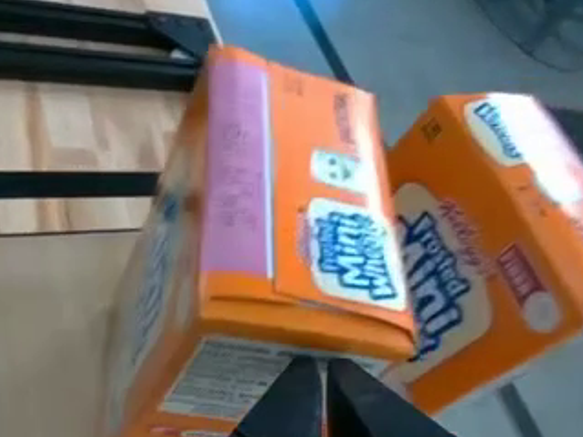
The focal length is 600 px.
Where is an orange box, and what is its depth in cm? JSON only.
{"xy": [530, 266], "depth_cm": 14.4}
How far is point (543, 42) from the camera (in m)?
2.905
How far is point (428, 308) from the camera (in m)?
0.174
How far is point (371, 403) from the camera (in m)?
0.084
